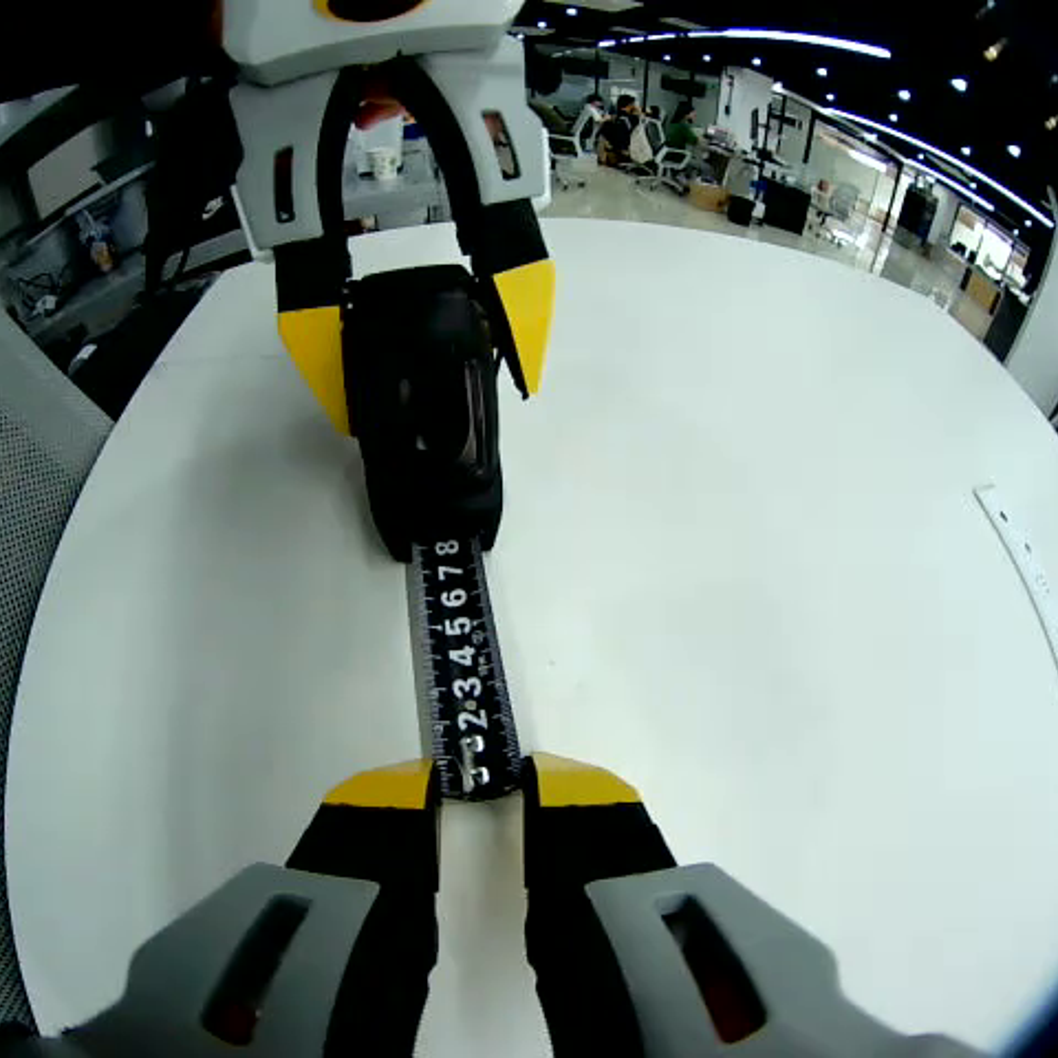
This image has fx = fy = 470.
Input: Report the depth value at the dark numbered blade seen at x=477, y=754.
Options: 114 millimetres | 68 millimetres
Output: 114 millimetres
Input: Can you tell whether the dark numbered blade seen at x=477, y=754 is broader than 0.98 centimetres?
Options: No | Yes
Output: Yes
